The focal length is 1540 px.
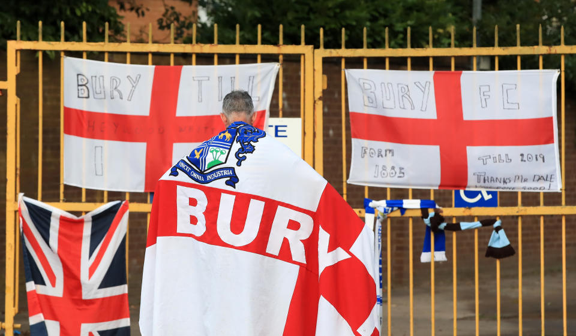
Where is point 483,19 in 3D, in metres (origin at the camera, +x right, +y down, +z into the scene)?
(3.22, -2.44, 25.28)

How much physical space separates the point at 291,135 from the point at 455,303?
1.68 meters

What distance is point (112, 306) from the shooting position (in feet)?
36.6

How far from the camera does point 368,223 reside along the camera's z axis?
1101cm

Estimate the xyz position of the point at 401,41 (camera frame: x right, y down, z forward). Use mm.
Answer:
(1633, -1828, 22234)

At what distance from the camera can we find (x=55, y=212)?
11023 mm

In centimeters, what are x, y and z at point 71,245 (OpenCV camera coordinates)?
(-156, 56, 1110)

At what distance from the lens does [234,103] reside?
809 centimetres

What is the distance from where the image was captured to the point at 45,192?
17.3 meters

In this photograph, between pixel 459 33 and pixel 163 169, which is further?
pixel 459 33

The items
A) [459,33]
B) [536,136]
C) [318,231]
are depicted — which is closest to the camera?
[318,231]

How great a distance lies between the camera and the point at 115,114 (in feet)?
36.2

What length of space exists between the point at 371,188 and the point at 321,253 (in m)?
12.1

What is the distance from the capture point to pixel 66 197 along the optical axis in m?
17.5

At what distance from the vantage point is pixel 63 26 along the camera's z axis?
10.6 meters

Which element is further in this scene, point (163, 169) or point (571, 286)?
point (571, 286)

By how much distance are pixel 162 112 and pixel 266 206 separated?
9.87 feet

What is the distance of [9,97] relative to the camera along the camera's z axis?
1101cm

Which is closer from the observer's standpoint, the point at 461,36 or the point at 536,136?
the point at 536,136

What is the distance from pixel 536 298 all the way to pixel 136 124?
10146 mm

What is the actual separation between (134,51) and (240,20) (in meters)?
11.7

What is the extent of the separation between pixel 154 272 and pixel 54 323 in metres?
2.80

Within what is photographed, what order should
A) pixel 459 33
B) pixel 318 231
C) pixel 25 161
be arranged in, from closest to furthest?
pixel 318 231 < pixel 25 161 < pixel 459 33
